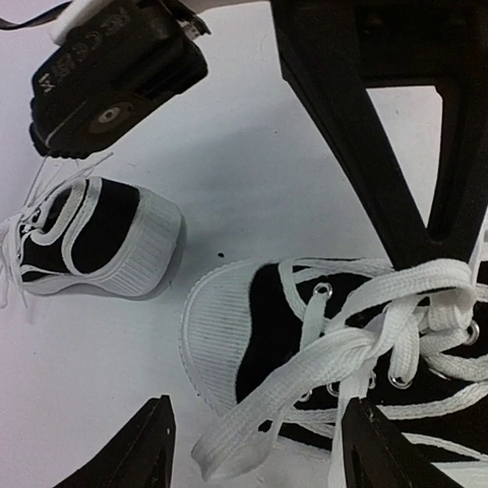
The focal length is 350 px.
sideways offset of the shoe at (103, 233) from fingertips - 0.096 metres to the left
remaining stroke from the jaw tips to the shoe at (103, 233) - 0.113 metres
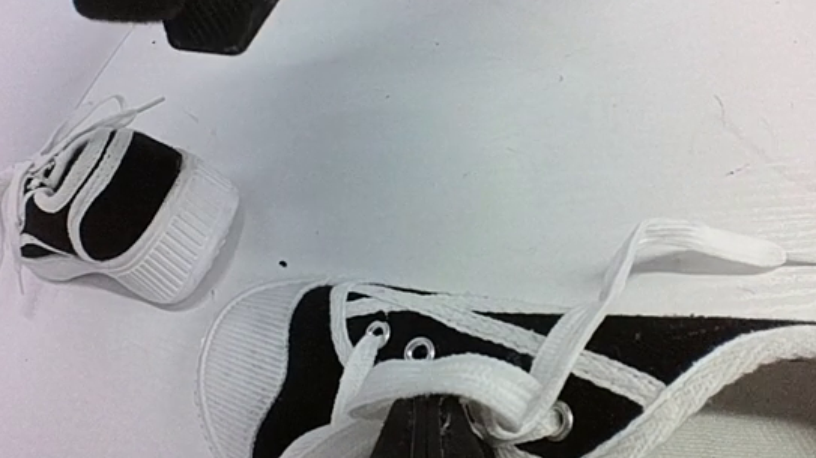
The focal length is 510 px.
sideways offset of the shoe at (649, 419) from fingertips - 0.038 metres to the right
